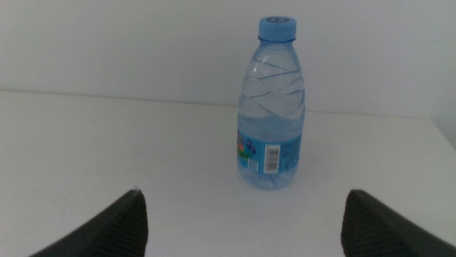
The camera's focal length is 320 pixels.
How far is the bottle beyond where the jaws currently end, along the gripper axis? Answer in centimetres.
18.5 cm.
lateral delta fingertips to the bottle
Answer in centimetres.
Right by 3.4 cm.
